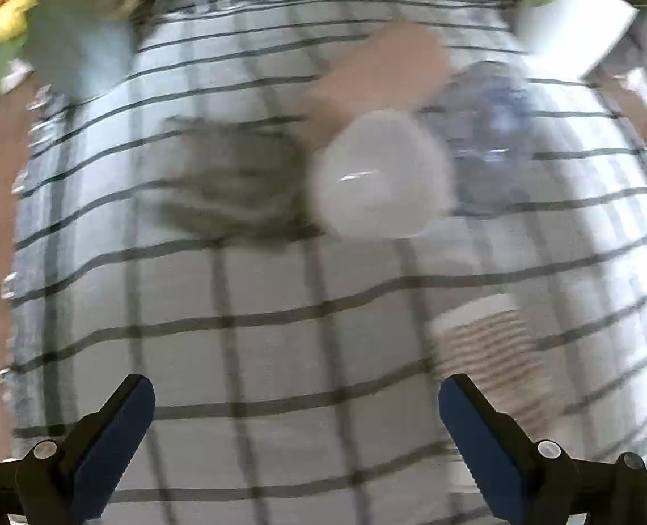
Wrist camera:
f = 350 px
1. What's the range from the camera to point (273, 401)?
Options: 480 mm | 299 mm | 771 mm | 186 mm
186 mm
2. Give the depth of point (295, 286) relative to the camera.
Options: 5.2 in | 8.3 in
8.3 in
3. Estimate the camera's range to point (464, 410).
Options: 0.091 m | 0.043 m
0.091 m
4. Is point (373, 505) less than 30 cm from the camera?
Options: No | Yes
Yes
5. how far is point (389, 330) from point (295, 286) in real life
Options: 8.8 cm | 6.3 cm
6.3 cm
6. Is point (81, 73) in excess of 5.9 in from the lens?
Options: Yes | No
Yes
